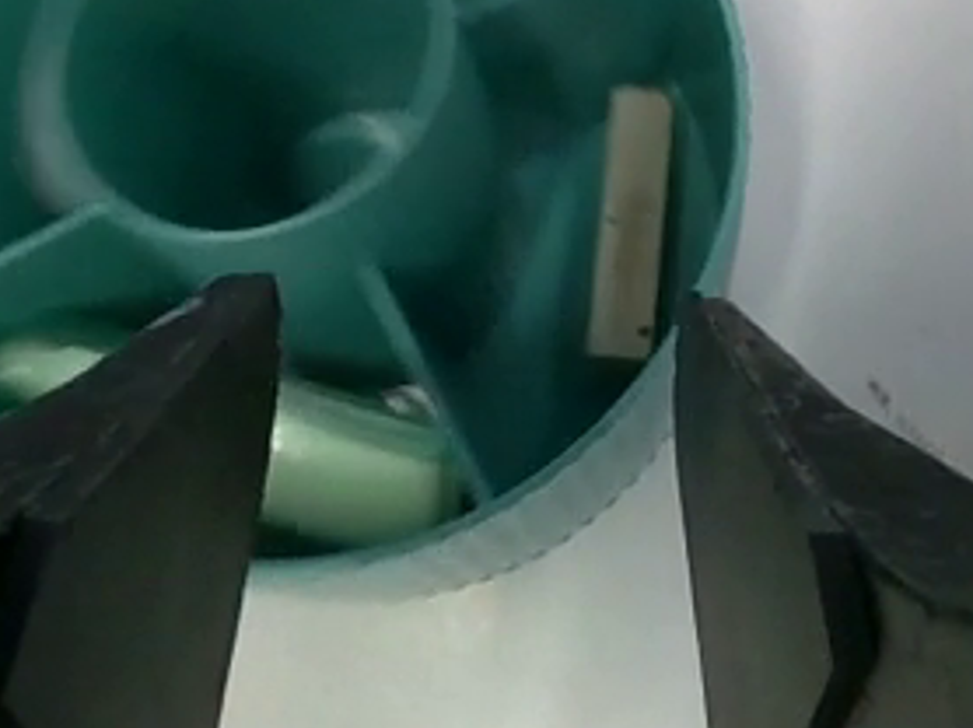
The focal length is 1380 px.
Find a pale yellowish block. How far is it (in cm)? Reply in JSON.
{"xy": [628, 222], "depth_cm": 26.6}
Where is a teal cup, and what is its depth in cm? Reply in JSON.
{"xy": [705, 68], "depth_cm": 23.8}
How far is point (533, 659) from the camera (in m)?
0.28
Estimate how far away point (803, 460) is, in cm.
9.5
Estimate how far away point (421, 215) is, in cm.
21.8
